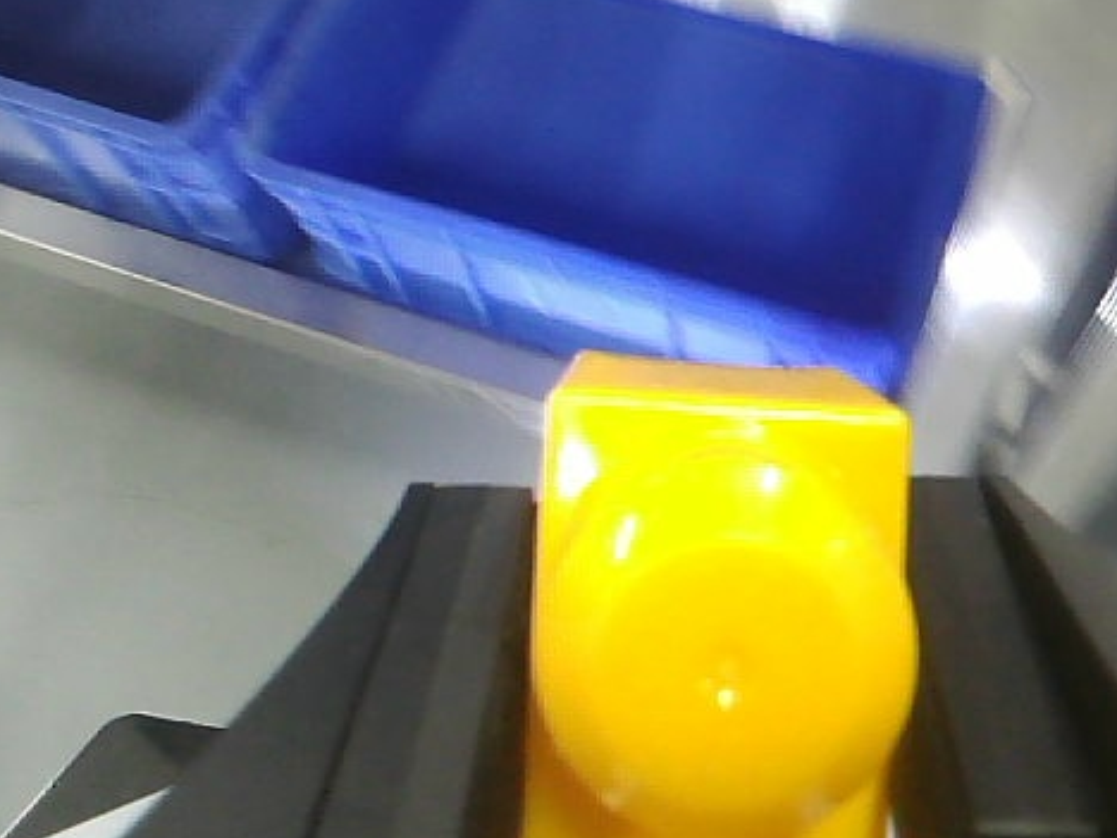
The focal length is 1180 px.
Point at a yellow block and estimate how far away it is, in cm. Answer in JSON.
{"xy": [724, 643], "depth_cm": 8.7}
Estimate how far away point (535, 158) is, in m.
0.85
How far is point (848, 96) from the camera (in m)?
0.87
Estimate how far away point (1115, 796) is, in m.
0.08
